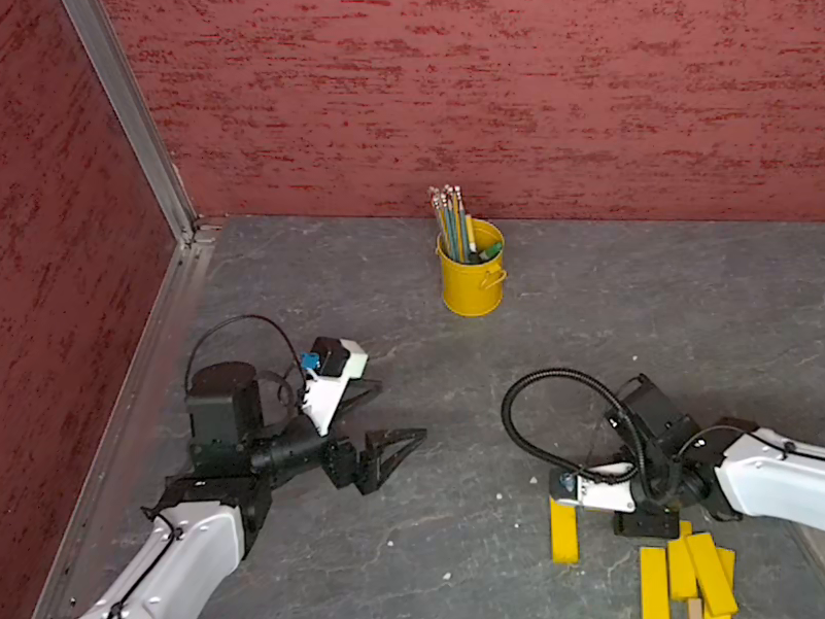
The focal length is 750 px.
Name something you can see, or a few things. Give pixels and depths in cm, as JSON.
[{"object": "bundle of coloured pencils", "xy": [454, 227], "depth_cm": 104.0}, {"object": "yellow metal pencil bucket", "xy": [471, 285], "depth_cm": 106.1}, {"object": "natural wooden block", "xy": [696, 618], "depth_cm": 82.6}]
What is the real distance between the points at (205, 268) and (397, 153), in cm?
36.1
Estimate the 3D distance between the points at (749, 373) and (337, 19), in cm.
74.4
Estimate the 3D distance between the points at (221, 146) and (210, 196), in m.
0.112
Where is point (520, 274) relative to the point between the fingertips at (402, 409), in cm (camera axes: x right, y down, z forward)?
13.7, -15.9, 34.8
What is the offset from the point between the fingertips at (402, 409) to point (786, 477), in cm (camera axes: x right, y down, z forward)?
33.8, 1.7, -23.7
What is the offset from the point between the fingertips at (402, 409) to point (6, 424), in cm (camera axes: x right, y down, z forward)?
-44.6, 1.9, 1.1
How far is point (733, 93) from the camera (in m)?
1.067
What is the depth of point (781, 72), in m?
1.042
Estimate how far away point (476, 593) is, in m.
0.857
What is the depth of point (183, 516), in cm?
59.5
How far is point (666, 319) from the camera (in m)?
1.124
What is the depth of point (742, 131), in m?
1.117
